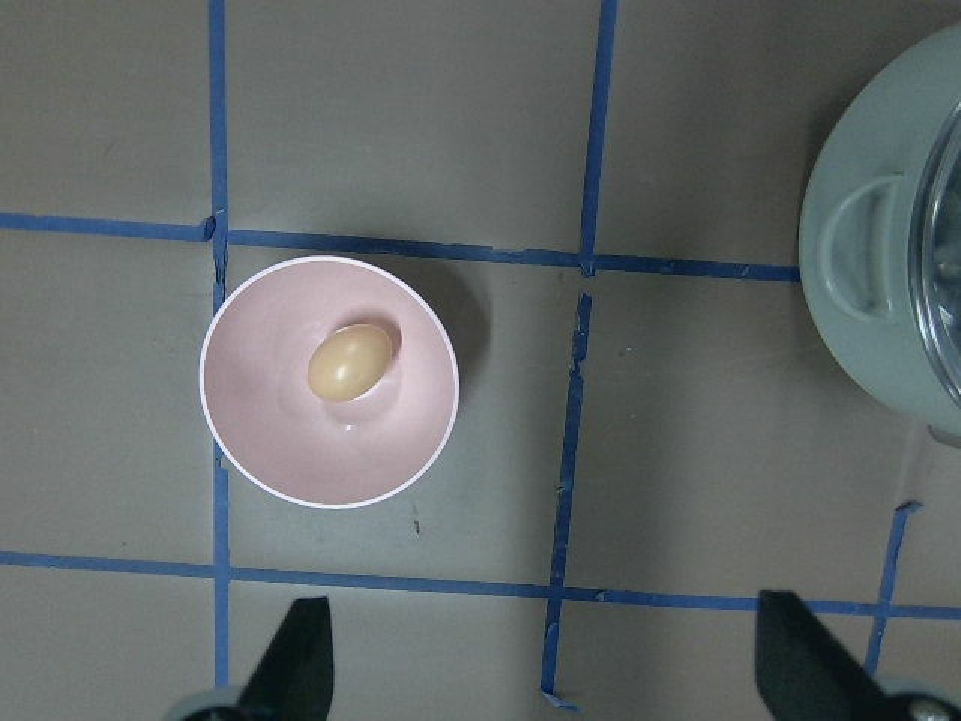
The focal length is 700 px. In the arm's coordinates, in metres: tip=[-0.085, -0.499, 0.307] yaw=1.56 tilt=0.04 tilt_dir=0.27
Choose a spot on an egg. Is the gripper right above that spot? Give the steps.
Egg: at (349, 364)
Spot straight below the gripper: (500, 377)
Offset right in the image ~ -0.093 m
Offset up in the image ~ 0.018 m
Image right, in the arm's axes = (cos(yaw), sin(yaw)) = (cos(1.56), sin(1.56)) = (0.011, 1.000)
Image up, in the arm's axes = (-sin(yaw), cos(yaw)) = (-1.000, 0.011)
Move = offset right * image right + offset up * image up = -0.093 * (0.011, 1.000) + 0.018 * (-1.000, 0.011) = (-0.019, -0.093) m
New position = tip + move = (-0.085, -0.499) + (-0.019, -0.093) = (-0.104, -0.592) m
Distance to move = sqrt((-0.019)**2 + (-0.093)**2) = 0.095 m
Lined up (within 0.02 m)? 0.095 >= 0.02, so no
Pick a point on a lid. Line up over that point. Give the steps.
Lid: at (936, 239)
Spot straight below the gripper: (500, 377)
Offset right in the image ~ 0.204 m
Offset up in the image ~ 0.084 m
Image right, in the arm's axes = (cos(yaw), sin(yaw)) = (cos(1.56), sin(1.56)) = (0.011, 1.000)
Image up, in the arm's axes = (-sin(yaw), cos(yaw)) = (-1.000, 0.011)
Move = offset right * image right + offset up * image up = 0.204 * (0.011, 1.000) + 0.084 * (-1.000, 0.011) = (-0.082, 0.205) m
New position = tip + move = (-0.085, -0.499) + (-0.082, 0.205) = (-0.167, -0.294) m
Distance to move = sqrt((-0.082)**2 + 0.205**2) = 0.221 m
Lined up before the move (within 0.02 m)? 0.221 >= 0.02, so no
